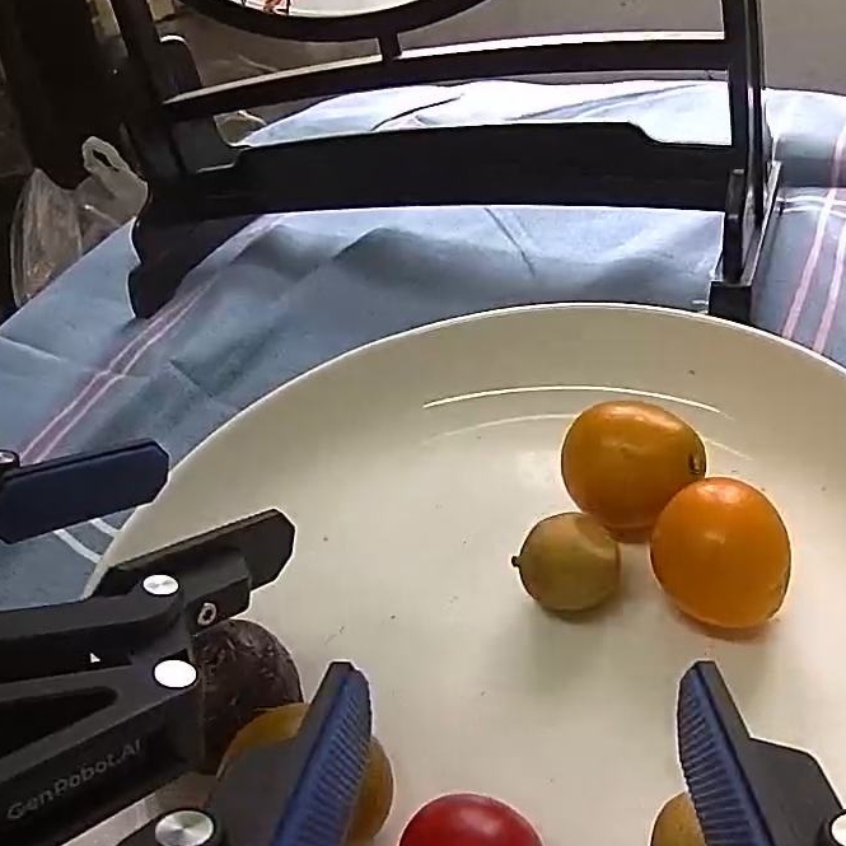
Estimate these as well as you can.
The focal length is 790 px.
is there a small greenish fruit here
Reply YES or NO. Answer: YES
